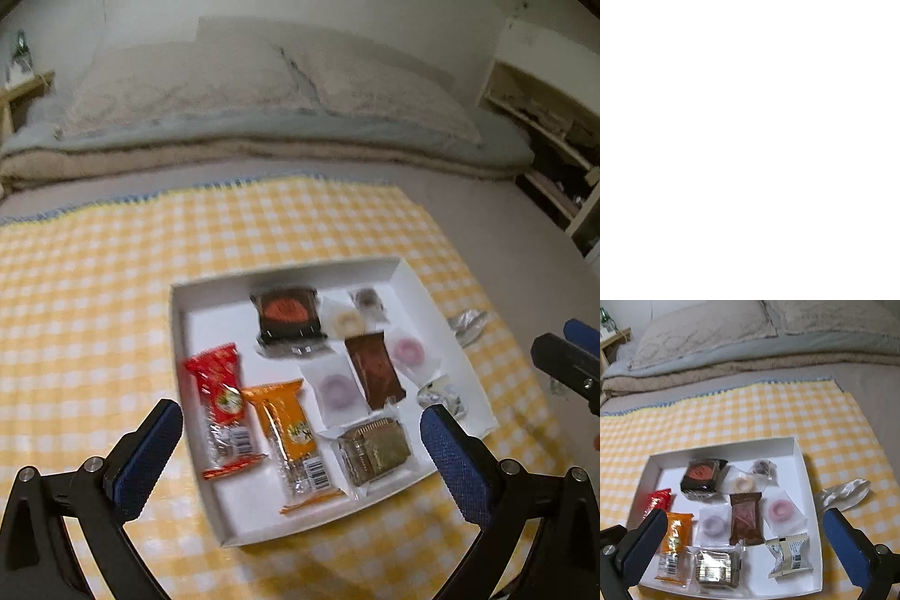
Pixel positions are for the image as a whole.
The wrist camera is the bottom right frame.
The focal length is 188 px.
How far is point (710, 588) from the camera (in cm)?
21.8
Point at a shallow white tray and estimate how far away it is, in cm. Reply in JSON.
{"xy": [801, 466], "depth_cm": 29.8}
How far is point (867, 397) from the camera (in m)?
0.448
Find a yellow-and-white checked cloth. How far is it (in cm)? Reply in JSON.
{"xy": [717, 420], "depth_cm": 46.1}
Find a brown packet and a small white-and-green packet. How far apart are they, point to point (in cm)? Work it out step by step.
Brown packet: at (745, 518), depth ~ 27.8 cm
Small white-and-green packet: at (791, 555), depth ~ 21.1 cm
Gap across the image ~ 6.6 cm
Depth gap = 27.8 - 21.1 = 6.7 cm
Straight-line distance = sqrt(gap across the image**2 + depth gap**2) = sqrt(6.6**2 + 6.7**2) = 9.4 cm
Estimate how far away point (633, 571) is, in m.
0.062
